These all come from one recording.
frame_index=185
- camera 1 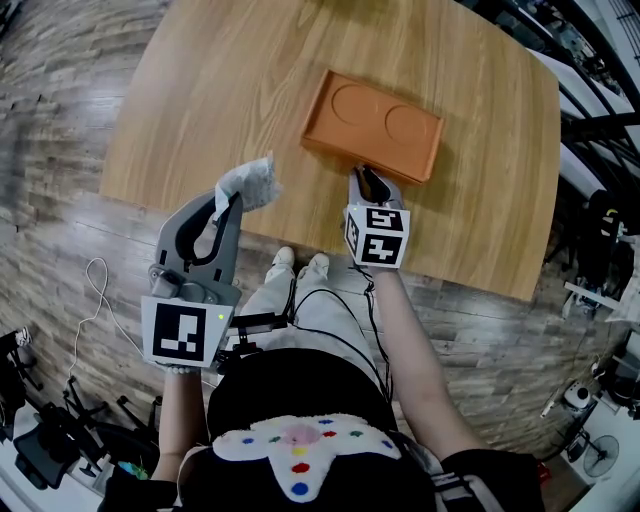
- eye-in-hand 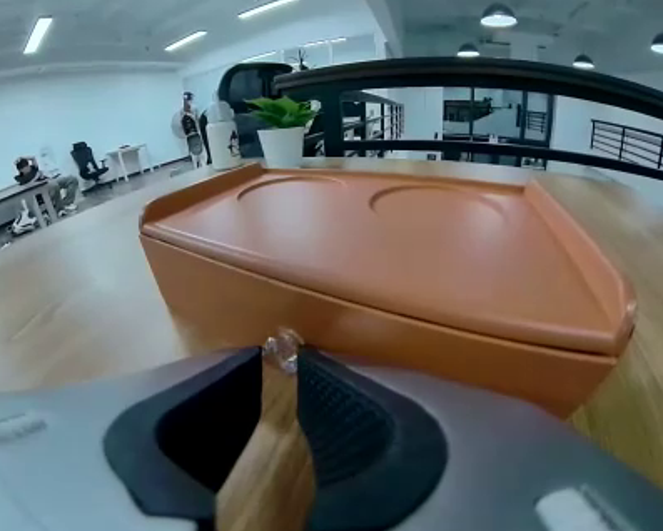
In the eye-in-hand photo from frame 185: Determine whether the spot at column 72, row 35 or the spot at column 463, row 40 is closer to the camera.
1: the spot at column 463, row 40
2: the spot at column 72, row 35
2
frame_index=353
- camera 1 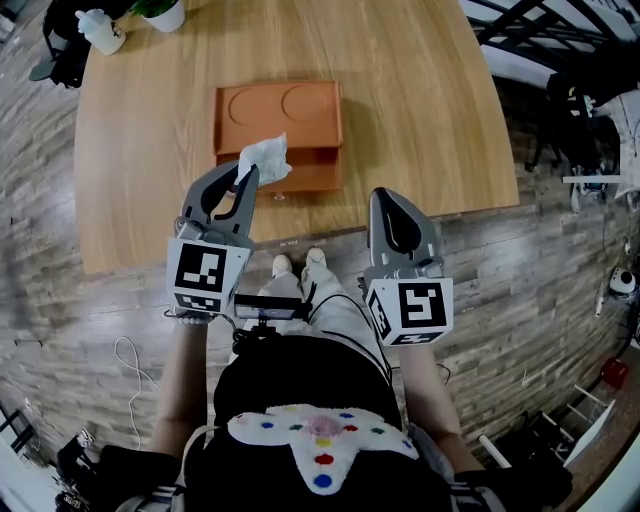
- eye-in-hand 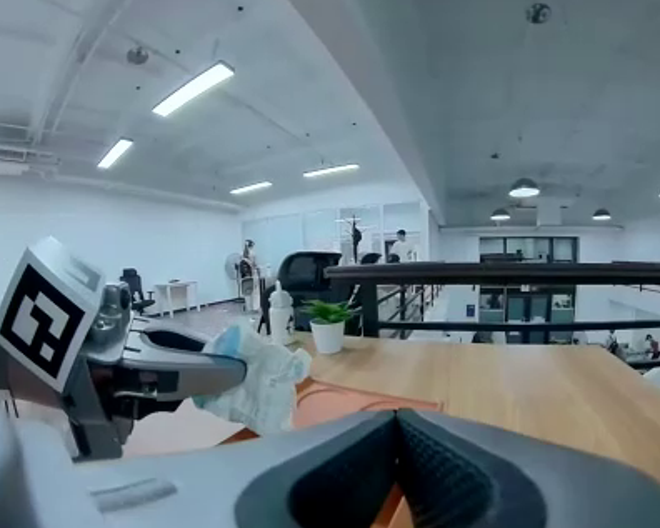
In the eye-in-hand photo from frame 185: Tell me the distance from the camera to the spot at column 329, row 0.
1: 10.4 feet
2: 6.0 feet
1
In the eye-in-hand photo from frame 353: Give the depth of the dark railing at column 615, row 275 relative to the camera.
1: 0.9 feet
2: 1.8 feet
2
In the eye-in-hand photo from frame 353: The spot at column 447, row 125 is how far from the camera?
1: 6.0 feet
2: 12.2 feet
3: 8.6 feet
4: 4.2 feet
2
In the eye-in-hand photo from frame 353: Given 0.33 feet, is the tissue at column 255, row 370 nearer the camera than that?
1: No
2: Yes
1
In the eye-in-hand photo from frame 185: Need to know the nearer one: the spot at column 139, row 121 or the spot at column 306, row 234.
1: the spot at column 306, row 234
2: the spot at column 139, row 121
1
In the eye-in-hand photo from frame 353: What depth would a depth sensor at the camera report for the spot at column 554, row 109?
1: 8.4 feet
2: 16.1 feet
1
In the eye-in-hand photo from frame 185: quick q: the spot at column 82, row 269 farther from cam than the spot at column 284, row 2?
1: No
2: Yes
1
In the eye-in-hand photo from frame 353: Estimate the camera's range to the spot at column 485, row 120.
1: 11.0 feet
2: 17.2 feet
1
